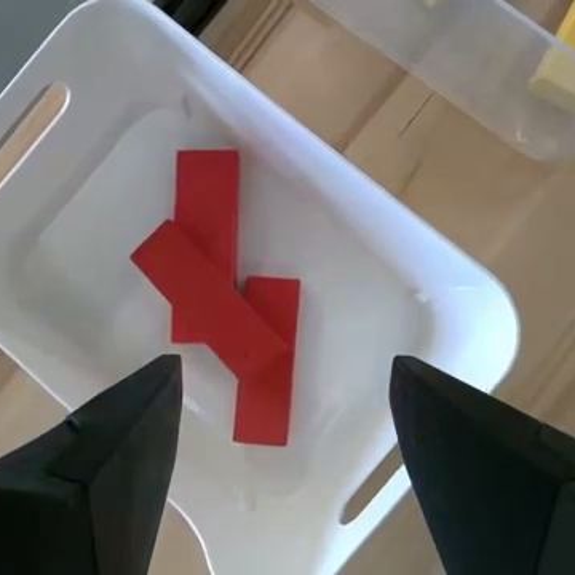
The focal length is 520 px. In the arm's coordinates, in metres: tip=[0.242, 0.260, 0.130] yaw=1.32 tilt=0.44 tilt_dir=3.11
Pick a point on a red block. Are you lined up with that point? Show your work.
Red block: at (264, 388)
Going straight down, the gripper lands at: (300, 355)
Offset right in the picture ≈ -0.017 m
Offset up in the picture ≈ -0.015 m
Picture right, in the arm's axes = (cos(yaw), sin(yaw)) = (cos(1.32), sin(1.32)) = (0.248, 0.969)
Picture up, in the arm's axes = (-sin(yaw), cos(yaw)) = (-0.969, 0.248)
Move = offset right · picture right + offset up · picture up = -0.017 · (0.248, 0.969) + (-0.015) · (-0.969, 0.248) = (0.010, -0.020) m
Goal = tip + move = (0.242, 0.260) + (0.010, -0.020) = (0.252, 0.240) m
Distance to move = √(0.010² + (-0.020)²) = 0.022 m
Lined up (within 0.02 m)? 0.022 ≥ 0.02, so no
